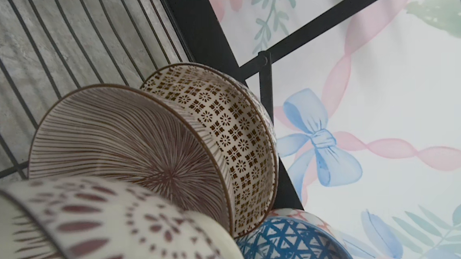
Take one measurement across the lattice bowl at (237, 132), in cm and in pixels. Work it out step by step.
Physical span ≈ 10.0 cm
Edges: (179, 63), (271, 204)
Span in the image = √((271 − 179)² + (204 − 63)²) = 168 px
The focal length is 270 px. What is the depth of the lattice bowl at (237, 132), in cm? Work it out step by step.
Depth = focal length × physical span / span in the image = 270 × 10.0 / 168 = 16.1 cm
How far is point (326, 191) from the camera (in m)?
0.401
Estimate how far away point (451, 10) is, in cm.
26.0
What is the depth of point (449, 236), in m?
0.354
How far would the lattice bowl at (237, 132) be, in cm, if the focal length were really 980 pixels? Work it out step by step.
Depth = focal length × physical span / span in the image = 980 × 10.0 / 168 = 58.3 cm
